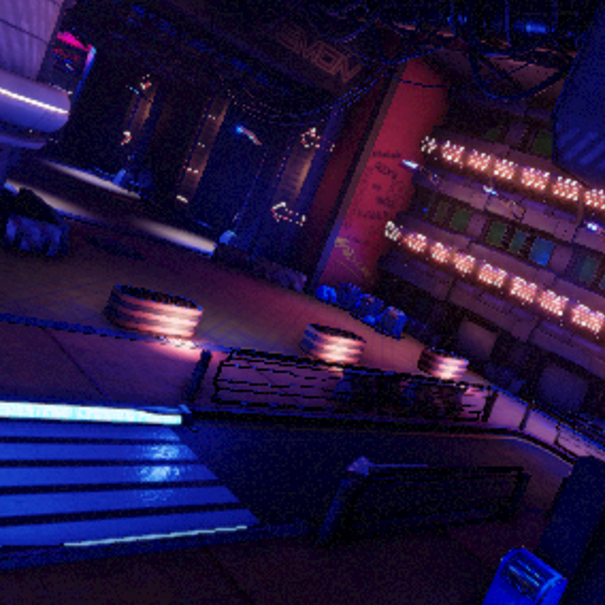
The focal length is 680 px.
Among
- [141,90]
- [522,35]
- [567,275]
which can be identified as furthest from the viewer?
[141,90]

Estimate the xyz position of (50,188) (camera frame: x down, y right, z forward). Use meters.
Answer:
(-5.33, -11.35, 34.89)

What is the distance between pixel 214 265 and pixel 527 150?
1523 centimetres

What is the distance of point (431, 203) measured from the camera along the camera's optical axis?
113 ft

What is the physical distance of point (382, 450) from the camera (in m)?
16.3

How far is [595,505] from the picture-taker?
32.4ft

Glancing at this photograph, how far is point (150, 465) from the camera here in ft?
38.8

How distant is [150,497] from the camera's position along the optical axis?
1083 centimetres

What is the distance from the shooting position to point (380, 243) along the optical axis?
115ft

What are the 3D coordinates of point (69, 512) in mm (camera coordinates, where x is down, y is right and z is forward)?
(2792, -2964, 9813)

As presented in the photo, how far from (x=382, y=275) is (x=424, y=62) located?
10891 millimetres

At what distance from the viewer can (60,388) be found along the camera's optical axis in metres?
13.1

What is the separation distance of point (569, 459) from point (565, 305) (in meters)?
7.38

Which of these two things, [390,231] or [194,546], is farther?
[390,231]

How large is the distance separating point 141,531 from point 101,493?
1.01m

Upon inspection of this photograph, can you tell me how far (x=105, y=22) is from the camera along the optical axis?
30.9 m

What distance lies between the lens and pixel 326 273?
3381 centimetres

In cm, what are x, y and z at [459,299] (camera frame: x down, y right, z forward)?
(-14, 751, 3129)

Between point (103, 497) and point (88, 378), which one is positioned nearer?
point (103, 497)

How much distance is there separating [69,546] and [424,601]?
493cm

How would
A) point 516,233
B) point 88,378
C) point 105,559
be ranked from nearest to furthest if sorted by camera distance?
point 105,559 → point 88,378 → point 516,233

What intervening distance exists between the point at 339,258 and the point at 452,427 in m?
15.3

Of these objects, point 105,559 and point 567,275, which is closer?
point 105,559
